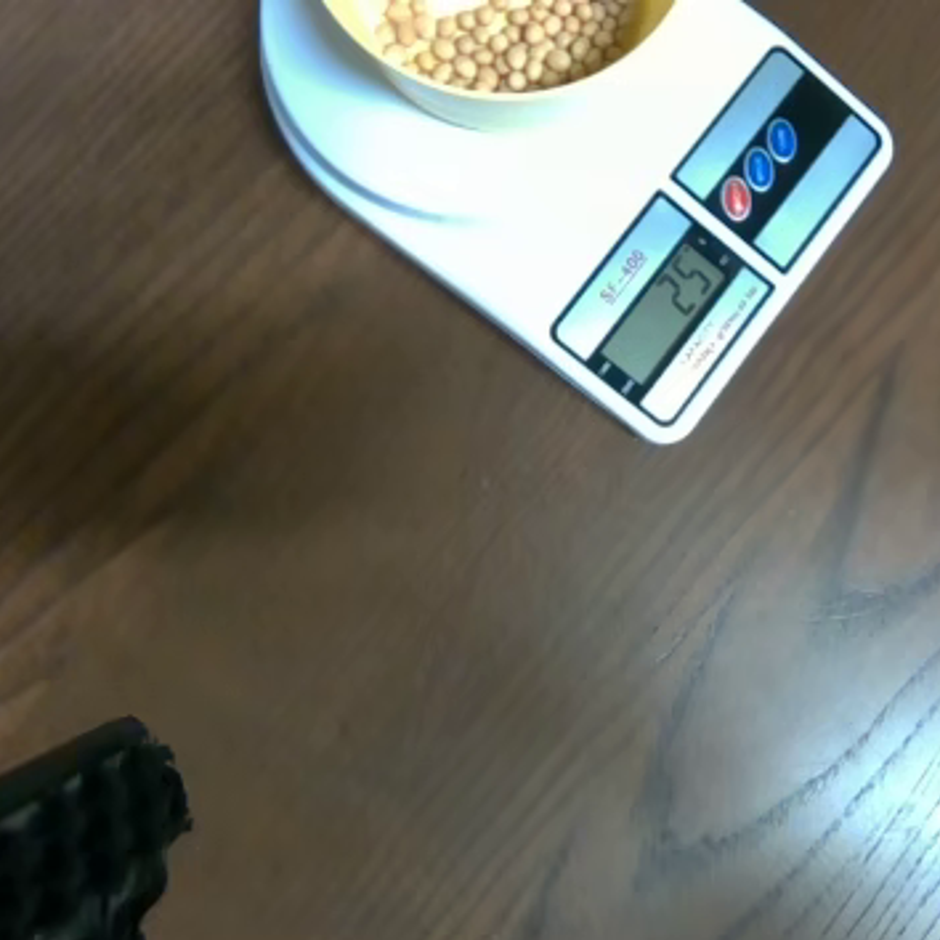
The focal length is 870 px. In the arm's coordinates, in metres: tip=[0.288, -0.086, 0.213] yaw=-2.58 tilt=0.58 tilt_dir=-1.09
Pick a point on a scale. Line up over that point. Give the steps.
Scale: pixel (630, 224)
Going straight down, the gripper lands at: (558, 646)
Error right in the image ≈ 0.022 m
Error up in the image ≈ 0.150 m
Image right, in the arm's axes = (cos(yaw), sin(yaw)) = (cos(-2.58), sin(-2.58)) = (-0.846, -0.533)
Image up, in the arm's axes = (-sin(yaw), cos(yaw)) = (0.533, -0.846)
Move = error right * image right + error up * image up = 0.022 * (-0.846, -0.533) + 0.150 * (0.533, -0.846) = (0.061, -0.139) m
New position = tip + move = (0.288, -0.086) + (0.061, -0.139) = (0.349, -0.225) m
Length of the move = sqrt(0.061^2 + (-0.139)^2) = 0.152 m
Lined up before moving (within 0.02 m)? 0.152 >= 0.02, so no
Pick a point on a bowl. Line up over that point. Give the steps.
Bowl: pixel (484, 110)
Going straight down, the gripper lands at: (558, 646)
Error right in the image ≈ -0.027 m
Error up in the image ≈ 0.164 m
Image right, in the arm's axes = (cos(yaw), sin(yaw)) = (cos(-2.58), sin(-2.58)) = (-0.846, -0.533)
Image up, in the arm's axes = (-sin(yaw), cos(yaw)) = (0.533, -0.846)
Move = error right * image right + error up * image up = -0.027 * (-0.846, -0.533) + 0.164 * (0.533, -0.846) = (0.110, -0.124) m
New position = tip + move = (0.288, -0.086) + (0.110, -0.124) = (0.398, -0.210) m
Length of the move = sqrt(0.110^2 + (-0.124)^2) = 0.166 m
Lined up before moving (within 0.02 m)? 0.166 >= 0.02, so no
